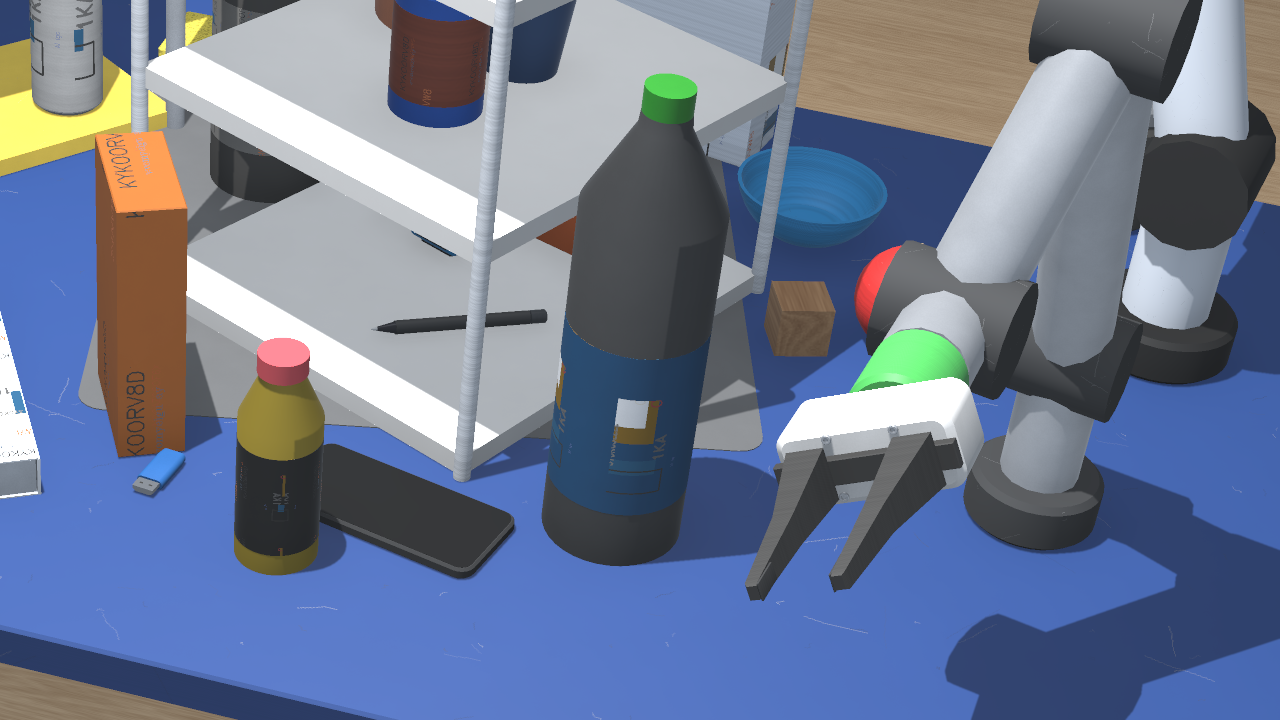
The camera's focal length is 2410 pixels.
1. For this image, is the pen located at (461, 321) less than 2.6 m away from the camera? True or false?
true
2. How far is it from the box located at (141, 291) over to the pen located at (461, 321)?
0.26 m
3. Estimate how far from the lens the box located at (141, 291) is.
1.45 m
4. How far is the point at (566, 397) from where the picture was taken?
1.44 m
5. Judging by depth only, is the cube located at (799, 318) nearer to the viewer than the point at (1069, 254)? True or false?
false
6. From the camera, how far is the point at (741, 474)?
1.58 m
